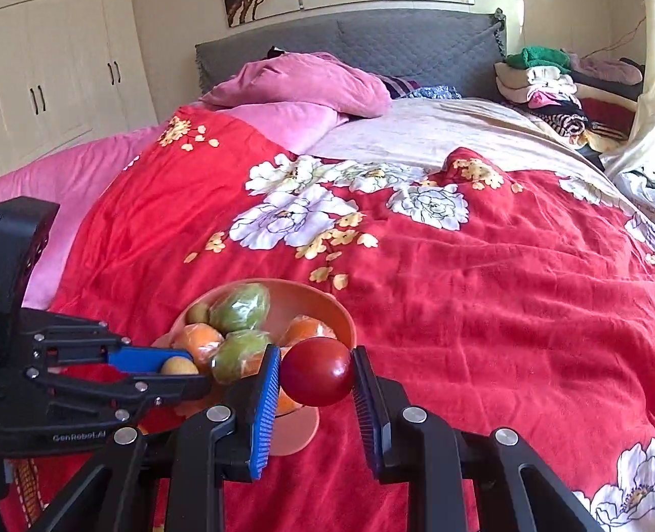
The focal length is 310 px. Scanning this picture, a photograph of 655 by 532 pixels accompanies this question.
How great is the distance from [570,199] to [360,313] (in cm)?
39.5

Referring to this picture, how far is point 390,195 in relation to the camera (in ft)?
1.291

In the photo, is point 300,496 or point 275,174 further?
point 275,174

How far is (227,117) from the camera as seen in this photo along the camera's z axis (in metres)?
0.505

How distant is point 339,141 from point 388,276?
56.5 cm

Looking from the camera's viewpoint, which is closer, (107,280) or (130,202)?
(107,280)

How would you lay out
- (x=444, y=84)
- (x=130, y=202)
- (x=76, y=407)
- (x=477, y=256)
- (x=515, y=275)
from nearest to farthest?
(x=76, y=407), (x=515, y=275), (x=477, y=256), (x=130, y=202), (x=444, y=84)

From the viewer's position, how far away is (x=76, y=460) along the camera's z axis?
0.463 feet

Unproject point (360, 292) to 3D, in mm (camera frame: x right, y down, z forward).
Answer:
(28, 22, 259)

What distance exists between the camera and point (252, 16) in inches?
67.20

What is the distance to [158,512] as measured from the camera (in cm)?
9.5

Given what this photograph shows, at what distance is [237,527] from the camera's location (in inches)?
4.83

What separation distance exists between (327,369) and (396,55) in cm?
202.7

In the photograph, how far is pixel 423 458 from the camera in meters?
0.060

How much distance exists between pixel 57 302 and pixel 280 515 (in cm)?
42.0

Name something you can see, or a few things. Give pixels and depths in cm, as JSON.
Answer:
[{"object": "bowl", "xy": [319, 307], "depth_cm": 24.3}, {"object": "dark red round fruit", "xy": [316, 373], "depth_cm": 10.6}, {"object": "grey headboard", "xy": [368, 46], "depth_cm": 158.6}, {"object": "red floral bedspread", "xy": [495, 309], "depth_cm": 21.7}]

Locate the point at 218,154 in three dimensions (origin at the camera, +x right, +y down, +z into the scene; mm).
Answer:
(-175, -183, 462)

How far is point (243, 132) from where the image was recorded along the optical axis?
1.663 ft
